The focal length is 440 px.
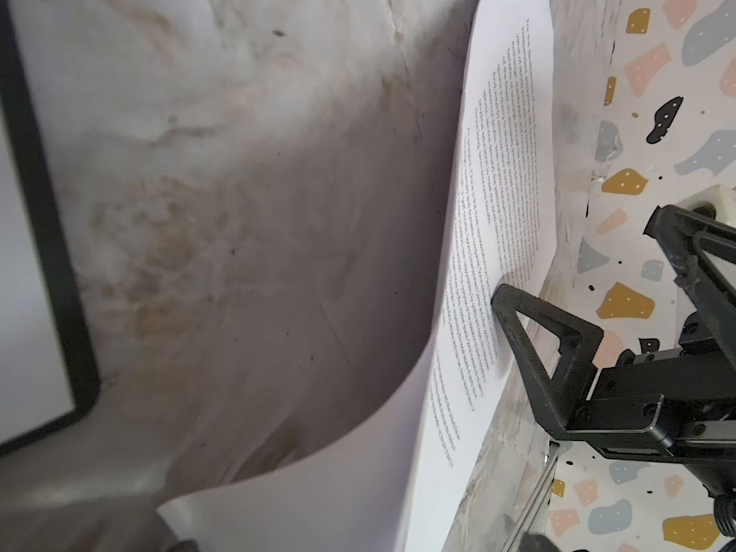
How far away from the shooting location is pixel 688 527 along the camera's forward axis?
19.23 inches

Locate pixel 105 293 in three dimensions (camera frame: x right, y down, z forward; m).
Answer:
(-0.046, 0.003, 0.077)

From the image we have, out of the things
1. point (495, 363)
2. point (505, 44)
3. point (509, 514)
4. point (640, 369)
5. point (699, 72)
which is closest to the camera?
point (505, 44)

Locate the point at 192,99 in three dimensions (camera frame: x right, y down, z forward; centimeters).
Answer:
(-3.4, -3.1, 8.7)

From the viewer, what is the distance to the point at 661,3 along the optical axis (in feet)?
1.492

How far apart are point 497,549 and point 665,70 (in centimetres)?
45.4

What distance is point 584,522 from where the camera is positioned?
0.548m

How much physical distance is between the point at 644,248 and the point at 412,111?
0.437 meters

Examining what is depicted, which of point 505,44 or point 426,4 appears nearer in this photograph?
point 426,4

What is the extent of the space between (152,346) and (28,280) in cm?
2.5

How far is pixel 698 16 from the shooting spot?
1.446 feet

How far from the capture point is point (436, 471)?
0.213 meters

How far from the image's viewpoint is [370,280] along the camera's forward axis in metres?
0.145

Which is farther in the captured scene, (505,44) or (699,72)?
(699,72)

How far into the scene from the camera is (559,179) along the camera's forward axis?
0.333m

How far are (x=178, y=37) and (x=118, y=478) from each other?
78 mm

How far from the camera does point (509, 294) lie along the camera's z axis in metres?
0.246

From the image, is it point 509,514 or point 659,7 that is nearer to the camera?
point 509,514

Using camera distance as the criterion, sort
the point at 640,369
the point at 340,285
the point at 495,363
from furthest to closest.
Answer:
the point at 495,363
the point at 640,369
the point at 340,285

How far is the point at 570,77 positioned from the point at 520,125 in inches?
4.18

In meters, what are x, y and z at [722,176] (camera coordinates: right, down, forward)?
(0.344, -0.087, 0.445)

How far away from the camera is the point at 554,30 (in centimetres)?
26.7

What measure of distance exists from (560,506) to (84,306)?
0.635 metres
